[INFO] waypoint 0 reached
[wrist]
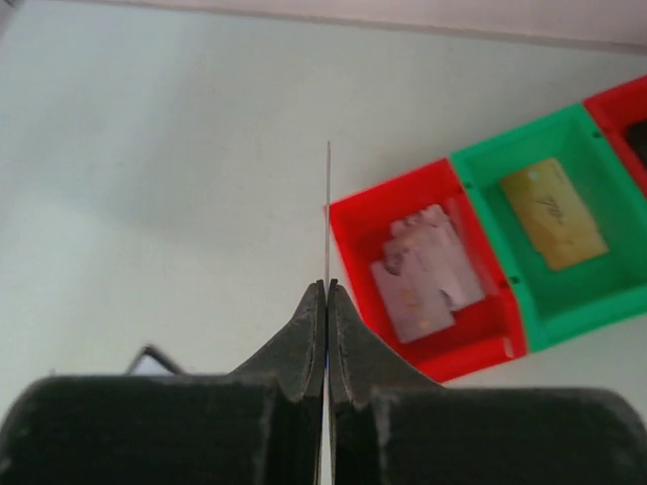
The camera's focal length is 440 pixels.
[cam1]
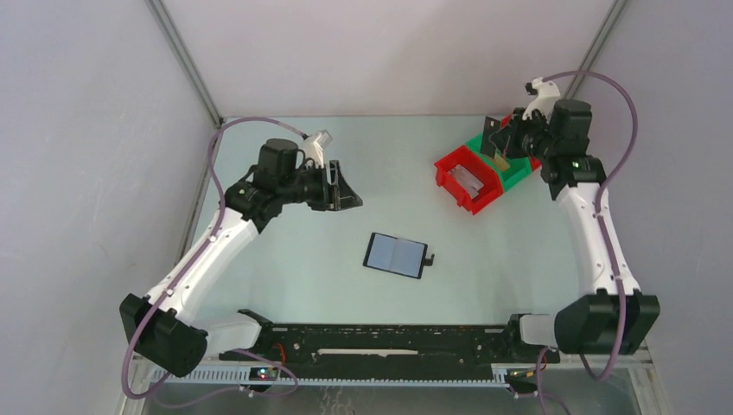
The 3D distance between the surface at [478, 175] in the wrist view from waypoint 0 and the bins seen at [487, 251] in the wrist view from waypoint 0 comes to 0.10 meters.
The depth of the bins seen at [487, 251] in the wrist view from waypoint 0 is 0.35 meters.
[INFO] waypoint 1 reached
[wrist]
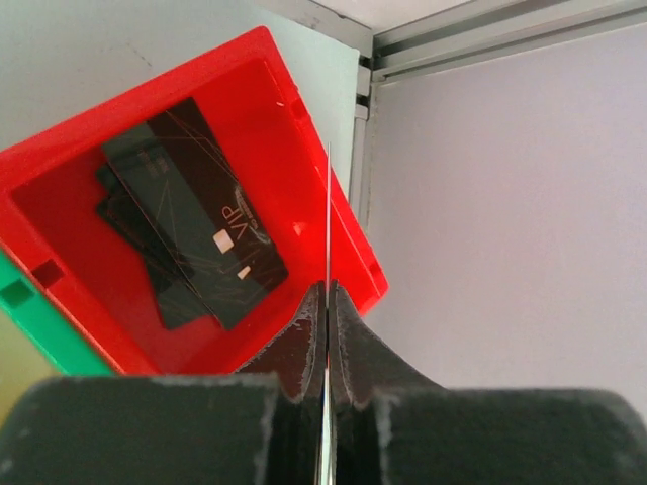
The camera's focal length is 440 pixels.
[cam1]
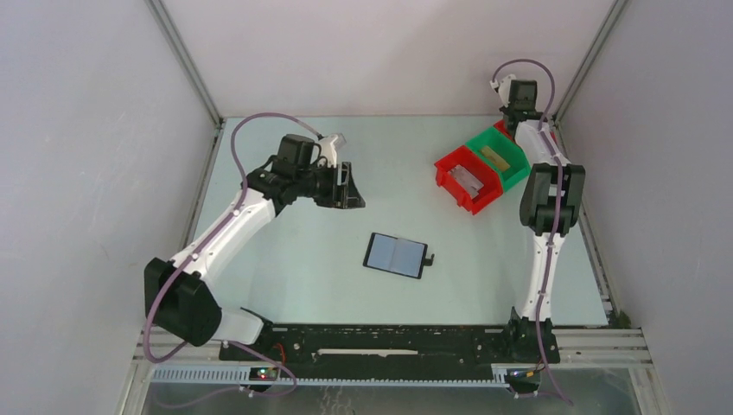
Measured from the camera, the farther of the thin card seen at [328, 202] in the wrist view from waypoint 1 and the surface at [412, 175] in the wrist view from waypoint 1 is the surface at [412, 175] in the wrist view from waypoint 1.
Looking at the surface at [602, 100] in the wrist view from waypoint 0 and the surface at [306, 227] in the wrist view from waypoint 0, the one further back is the surface at [306, 227] in the wrist view from waypoint 0.
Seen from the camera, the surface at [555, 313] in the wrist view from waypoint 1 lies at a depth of 0.26 meters.
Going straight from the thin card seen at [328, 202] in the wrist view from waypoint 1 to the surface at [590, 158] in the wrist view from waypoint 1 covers 0.16 meters.
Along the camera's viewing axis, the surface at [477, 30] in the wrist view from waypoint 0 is 0.50 meters out.
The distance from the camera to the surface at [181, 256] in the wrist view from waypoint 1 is 0.23 meters.
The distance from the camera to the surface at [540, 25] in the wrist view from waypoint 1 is 0.26 meters.
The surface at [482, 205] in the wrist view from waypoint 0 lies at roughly 0.36 meters from the camera.
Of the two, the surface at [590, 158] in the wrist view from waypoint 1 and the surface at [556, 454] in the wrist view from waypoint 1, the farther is the surface at [590, 158] in the wrist view from waypoint 1.
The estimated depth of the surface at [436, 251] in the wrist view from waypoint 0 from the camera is 0.43 meters.
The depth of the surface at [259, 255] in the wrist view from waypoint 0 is 0.49 meters.
